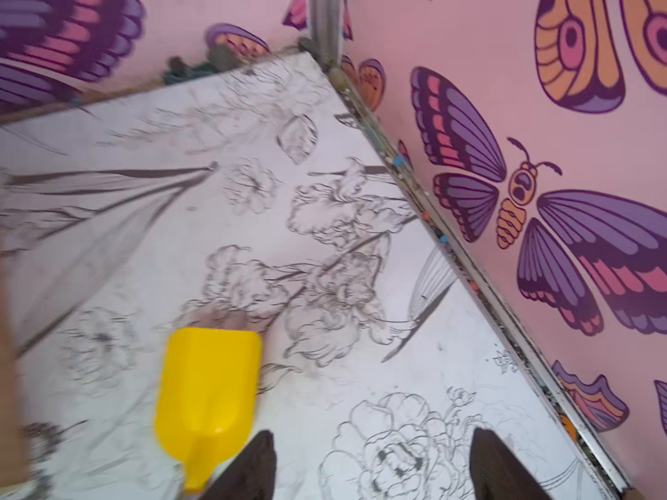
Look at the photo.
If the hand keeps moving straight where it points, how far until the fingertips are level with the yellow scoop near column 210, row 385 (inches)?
4.3 inches
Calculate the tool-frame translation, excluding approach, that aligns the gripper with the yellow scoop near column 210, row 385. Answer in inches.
left 5.0 inches, then down 3.4 inches
